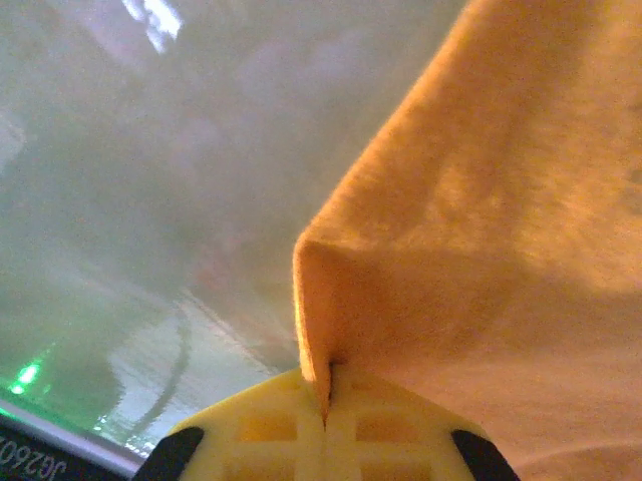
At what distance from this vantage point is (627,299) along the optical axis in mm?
72

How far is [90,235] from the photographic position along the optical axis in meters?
0.067

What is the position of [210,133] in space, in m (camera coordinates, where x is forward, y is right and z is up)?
(0.054, -0.015, 0.015)

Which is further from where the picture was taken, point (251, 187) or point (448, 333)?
point (448, 333)

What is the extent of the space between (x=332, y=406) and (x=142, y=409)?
6.7 cm

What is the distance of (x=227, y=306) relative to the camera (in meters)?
0.078

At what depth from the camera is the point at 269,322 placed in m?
0.081

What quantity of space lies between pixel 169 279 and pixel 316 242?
0.029 m

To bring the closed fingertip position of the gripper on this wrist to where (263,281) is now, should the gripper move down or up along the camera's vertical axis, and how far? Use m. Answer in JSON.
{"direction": "up", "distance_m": 0.022}

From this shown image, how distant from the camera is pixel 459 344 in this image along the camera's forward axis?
0.083m

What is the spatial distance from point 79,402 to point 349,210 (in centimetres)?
9.7

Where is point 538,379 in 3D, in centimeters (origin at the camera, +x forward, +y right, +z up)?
(9.0, 5.0, -3.2)

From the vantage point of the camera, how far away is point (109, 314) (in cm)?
8.1

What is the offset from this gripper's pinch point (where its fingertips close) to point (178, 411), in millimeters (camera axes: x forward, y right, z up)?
(14, -41, -18)

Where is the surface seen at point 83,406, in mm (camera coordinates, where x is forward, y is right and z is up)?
(109, -66, -46)

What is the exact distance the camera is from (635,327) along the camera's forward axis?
77mm

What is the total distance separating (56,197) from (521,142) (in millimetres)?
71

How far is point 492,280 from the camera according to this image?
72mm

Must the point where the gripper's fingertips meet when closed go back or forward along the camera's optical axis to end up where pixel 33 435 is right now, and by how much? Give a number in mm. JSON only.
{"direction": "forward", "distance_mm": 29}

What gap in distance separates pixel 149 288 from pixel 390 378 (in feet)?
0.185

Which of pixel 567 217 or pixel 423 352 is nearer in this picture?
pixel 567 217

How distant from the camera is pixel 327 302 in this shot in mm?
74

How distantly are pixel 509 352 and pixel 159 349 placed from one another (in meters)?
0.077

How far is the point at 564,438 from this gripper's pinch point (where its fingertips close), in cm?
7.3
